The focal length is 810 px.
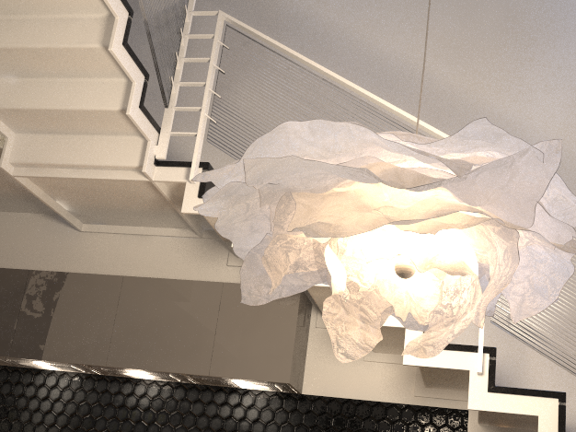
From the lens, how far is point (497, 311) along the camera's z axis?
11.8 feet

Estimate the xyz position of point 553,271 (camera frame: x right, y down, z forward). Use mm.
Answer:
(693, 144, 2125)

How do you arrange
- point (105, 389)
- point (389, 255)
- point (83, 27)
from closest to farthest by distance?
point (389, 255)
point (83, 27)
point (105, 389)

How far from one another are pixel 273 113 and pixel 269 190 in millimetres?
2276

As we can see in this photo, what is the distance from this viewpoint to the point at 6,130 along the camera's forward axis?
4.37m

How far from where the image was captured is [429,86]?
5127 mm

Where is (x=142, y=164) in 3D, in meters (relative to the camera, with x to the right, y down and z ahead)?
(-0.75, -0.27, 4.22)

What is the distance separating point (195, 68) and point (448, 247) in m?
3.88

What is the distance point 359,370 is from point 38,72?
2340mm

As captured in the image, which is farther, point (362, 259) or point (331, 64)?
point (331, 64)

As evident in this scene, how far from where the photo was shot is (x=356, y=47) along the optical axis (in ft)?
17.5

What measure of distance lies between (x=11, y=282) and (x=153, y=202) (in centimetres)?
98

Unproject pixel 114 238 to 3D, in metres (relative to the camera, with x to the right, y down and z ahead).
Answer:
(-1.10, 0.14, 5.19)

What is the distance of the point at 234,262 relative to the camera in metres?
4.93

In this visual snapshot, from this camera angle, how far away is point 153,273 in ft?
16.5

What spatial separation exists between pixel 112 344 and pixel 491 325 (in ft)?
6.93

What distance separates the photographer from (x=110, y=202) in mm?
4790

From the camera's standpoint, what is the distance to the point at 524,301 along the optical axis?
7.30ft

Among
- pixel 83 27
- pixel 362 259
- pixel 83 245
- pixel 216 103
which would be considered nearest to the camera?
pixel 362 259

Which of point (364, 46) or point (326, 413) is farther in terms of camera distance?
point (364, 46)

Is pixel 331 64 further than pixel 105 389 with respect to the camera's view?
Yes

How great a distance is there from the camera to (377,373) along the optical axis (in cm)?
454

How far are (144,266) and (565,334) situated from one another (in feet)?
8.62
